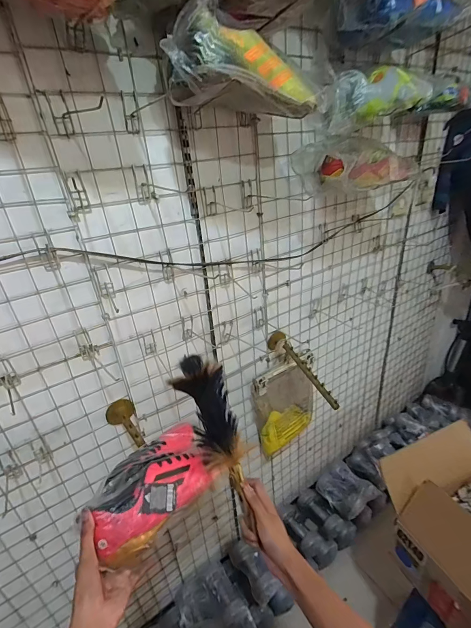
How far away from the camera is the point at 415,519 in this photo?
0.76m

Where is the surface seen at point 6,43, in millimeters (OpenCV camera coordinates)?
(-339, -400, 468)

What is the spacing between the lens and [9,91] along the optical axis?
0.49m

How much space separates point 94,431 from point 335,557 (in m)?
1.13

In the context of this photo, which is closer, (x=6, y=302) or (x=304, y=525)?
(x=6, y=302)

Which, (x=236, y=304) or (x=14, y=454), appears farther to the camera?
(x=236, y=304)

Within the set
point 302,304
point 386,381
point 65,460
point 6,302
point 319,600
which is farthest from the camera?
point 386,381

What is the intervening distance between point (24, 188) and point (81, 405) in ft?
1.52

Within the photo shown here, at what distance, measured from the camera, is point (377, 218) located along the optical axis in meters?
1.15

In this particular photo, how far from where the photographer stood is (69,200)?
1.900 feet

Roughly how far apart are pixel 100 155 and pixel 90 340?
369 millimetres

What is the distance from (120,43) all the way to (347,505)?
164.8 cm

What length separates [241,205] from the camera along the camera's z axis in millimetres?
789

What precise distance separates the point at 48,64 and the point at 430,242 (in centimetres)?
147.7

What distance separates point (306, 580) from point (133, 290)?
0.60 metres

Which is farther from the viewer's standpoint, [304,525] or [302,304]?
[304,525]

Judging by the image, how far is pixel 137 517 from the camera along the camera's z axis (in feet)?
1.49

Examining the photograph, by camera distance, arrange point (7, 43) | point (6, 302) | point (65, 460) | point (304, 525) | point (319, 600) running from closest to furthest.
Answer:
point (319, 600), point (7, 43), point (6, 302), point (65, 460), point (304, 525)

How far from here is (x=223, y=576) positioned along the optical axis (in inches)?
45.30

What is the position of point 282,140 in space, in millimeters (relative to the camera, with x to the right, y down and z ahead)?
(119, -441, 803)

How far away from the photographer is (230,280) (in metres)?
0.84

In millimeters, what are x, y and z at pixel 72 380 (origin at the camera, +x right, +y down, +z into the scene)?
(-358, 146, 693)

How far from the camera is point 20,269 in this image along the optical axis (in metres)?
0.57
